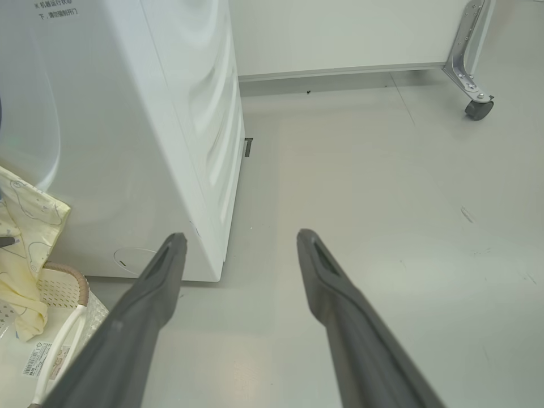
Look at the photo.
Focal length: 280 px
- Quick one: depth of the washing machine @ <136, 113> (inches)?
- Roughly 9 inches from the viewpoint.
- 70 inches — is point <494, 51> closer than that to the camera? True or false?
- true
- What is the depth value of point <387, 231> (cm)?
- 56 centimetres, roughly.
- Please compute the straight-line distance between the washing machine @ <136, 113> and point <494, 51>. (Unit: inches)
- Just about 50 inches.
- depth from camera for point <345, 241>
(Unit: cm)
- Roughly 55 centimetres.
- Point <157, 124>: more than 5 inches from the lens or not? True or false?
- true
